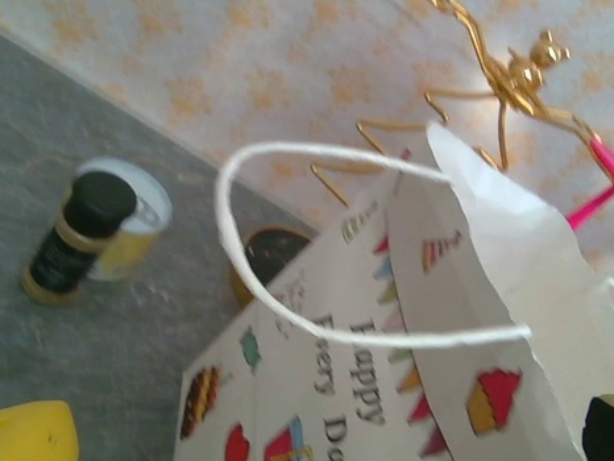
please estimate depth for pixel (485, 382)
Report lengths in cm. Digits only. 16.9
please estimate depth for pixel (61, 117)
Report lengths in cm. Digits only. 50.8
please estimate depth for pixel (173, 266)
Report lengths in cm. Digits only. 46.8
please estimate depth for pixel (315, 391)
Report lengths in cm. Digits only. 24.5
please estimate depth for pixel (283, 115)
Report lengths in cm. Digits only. 61.8
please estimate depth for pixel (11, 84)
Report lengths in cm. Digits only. 49.6
